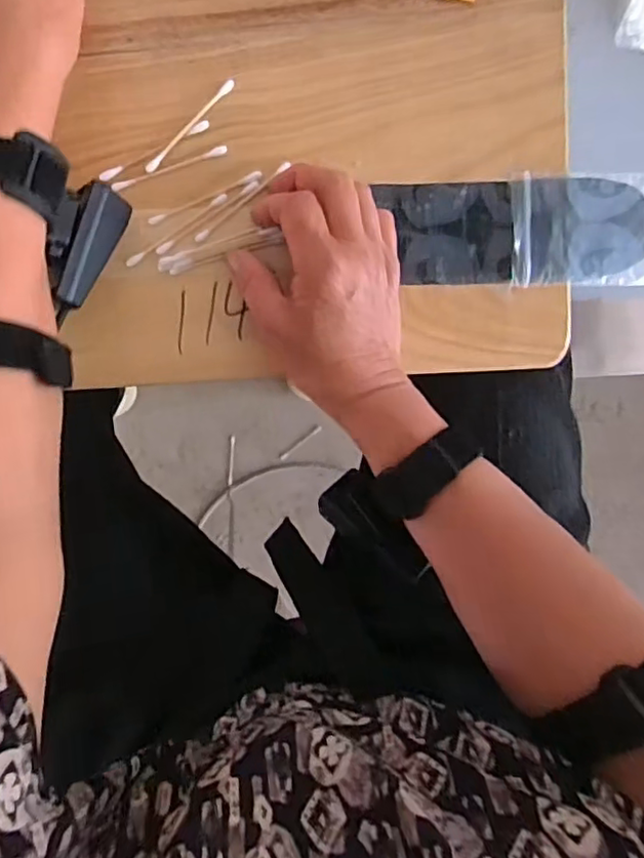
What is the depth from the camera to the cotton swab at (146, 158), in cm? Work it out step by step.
Edge pixels: (101, 180), (209, 123)
True span across the view ≈ 7.2 cm
Apparent span = sqrt((209 - 101)^2 + (180 - 123)^2) = 122 px
Focal length ≈ 630 px
Depth = focal length * true span / apparent span = 630 * 7.2 / 122 = 37.2 cm
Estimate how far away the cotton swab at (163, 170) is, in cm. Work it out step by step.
Edge pixels: (112, 188), (227, 149)
True span across the view ≈ 7.2 cm
Apparent span = sqrt((227 - 112)^2 + (188 - 149)^2) = 121 px
Depth = focal length * true span / apparent span = 630 * 7.2 / 121 = 37.5 cm
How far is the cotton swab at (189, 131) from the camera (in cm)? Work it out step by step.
Edge pixels: (234, 81), (146, 172)
True span across the view ≈ 7.5 cm
Apparent span = sqrt((234 - 146)^2 + (172 - 81)^2) = 127 px
Depth = focal length * true span / apparent span = 630 * 7.5 / 127 = 37.2 cm
